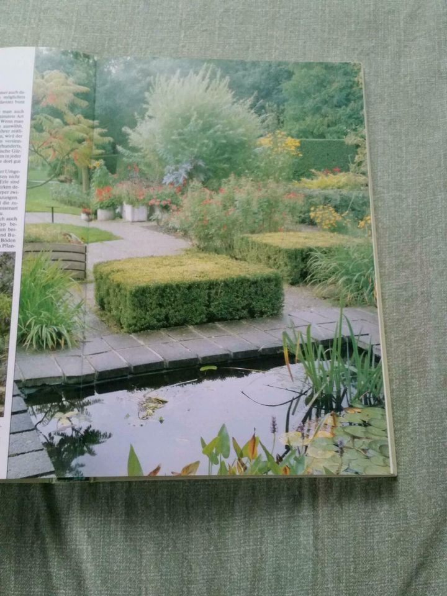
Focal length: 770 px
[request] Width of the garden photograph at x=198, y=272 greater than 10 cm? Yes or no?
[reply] yes
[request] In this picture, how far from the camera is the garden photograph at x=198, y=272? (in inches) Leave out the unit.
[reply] 20.2
